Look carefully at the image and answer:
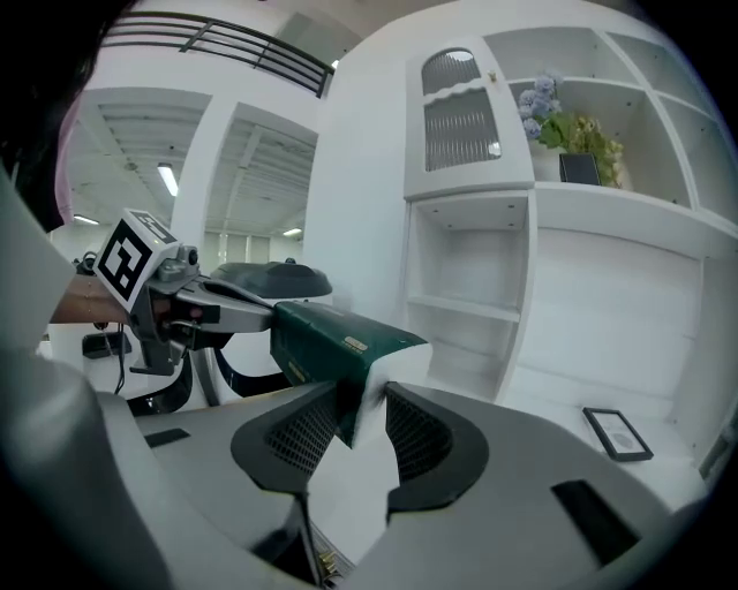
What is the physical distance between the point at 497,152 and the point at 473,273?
0.368 m

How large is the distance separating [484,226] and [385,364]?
558 mm

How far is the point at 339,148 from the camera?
103.5cm

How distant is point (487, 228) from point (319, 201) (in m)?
1.148

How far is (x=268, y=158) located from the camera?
70.11 inches

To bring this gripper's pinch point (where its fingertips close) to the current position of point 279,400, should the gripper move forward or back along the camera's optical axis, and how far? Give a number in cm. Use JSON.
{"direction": "back", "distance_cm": 3.2}

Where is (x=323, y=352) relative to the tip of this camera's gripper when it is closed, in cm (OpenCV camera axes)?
(-2.2, -1.4, 0.5)

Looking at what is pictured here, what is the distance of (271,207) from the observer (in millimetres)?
3352

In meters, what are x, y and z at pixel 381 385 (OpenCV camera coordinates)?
(0.008, 0.056, 0.100)

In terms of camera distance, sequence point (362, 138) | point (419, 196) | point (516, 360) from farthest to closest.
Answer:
point (362, 138) → point (419, 196) → point (516, 360)

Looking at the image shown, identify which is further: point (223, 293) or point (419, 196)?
point (419, 196)

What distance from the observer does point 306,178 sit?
2.351 m

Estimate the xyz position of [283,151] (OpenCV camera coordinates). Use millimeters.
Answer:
(-1054, -1792, 1698)

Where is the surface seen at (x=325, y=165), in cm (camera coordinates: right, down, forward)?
(-32.2, -100.3, 115.7)

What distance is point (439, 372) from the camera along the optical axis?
0.566 meters

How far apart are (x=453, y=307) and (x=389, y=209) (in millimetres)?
596

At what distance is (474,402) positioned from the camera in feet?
0.217

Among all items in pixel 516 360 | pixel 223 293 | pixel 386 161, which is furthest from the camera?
pixel 386 161

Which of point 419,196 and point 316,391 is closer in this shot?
point 316,391

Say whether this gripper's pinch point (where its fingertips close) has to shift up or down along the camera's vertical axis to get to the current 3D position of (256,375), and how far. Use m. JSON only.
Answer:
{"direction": "down", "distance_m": 0.238}

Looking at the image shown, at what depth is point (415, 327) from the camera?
499 mm

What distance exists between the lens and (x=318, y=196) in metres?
1.220

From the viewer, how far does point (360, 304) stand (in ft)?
3.002

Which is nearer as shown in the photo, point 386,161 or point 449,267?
point 449,267

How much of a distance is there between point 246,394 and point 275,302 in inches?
14.13

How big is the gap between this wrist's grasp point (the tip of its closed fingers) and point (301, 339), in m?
0.050

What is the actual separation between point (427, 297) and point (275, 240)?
6084 millimetres
